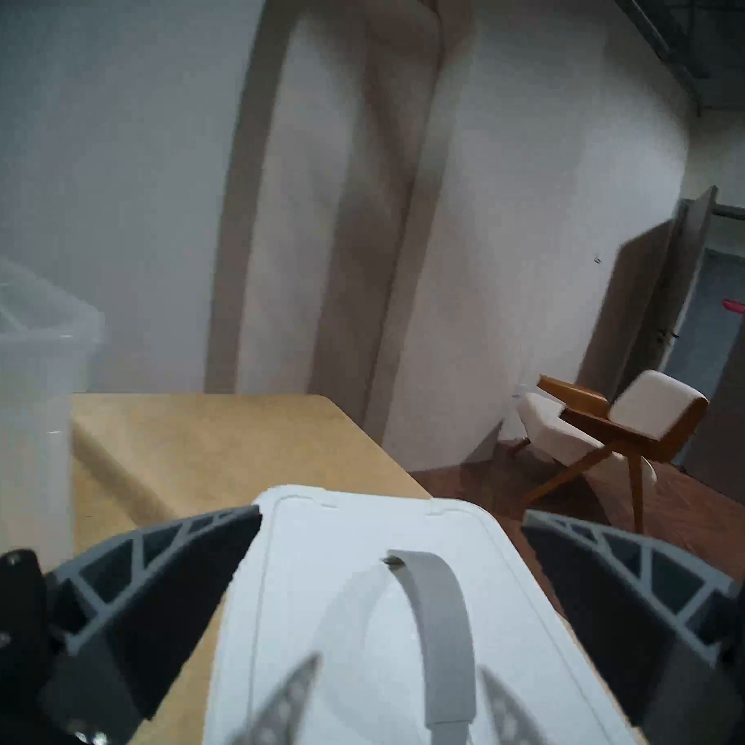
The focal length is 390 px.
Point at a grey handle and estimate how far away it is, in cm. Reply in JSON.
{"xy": [440, 635], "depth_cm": 18.1}
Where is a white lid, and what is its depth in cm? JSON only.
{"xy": [372, 663], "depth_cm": 19.7}
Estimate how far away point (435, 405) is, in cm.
193.2
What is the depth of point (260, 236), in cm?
137.2
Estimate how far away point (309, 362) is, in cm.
168.5
